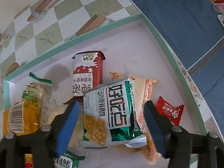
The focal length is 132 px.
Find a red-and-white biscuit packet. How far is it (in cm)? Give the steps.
Pixel: (87, 75)
Edges: (72, 74), (102, 75)
Span in pixels = √((102 − 72)² + (75 − 74)²) = 30 px
Actual span ≈ 4.3 cm
Depth = focal length × actual span / span in pixels = 132 × 4.3 / 30 = 18.9 cm
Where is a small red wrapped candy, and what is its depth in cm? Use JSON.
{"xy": [170, 110], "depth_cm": 15.2}
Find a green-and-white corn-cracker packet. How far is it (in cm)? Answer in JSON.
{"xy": [114, 114], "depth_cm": 11.6}
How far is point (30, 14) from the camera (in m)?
0.298
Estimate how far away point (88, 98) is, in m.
0.134
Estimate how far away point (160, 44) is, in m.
0.186
